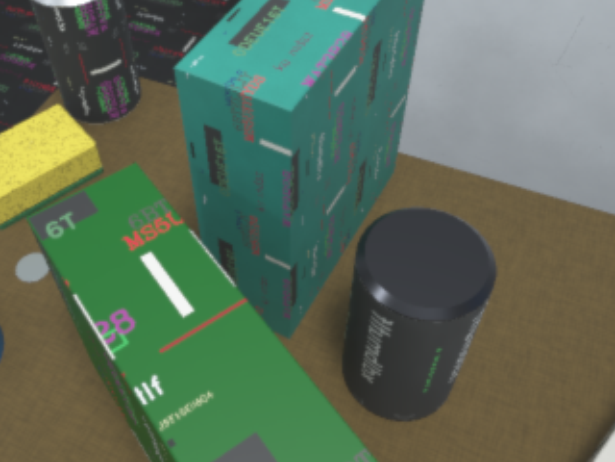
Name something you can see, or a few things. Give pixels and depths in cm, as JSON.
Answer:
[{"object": "can", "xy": [414, 310], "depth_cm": 32.9}, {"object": "box", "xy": [304, 106], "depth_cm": 30.9}]

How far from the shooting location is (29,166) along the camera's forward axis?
492 millimetres

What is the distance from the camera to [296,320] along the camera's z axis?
45.0 cm

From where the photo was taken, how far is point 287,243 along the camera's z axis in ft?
1.220

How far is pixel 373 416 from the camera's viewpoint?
0.425 m

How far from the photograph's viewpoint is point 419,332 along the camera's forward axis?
0.337 meters

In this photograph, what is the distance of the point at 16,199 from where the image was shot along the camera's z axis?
488 millimetres

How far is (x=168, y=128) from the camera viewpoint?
566 millimetres

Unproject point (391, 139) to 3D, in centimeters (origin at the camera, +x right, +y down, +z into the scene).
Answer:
(5.6, -6.2, 48.7)

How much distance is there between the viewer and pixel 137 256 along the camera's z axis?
306 mm
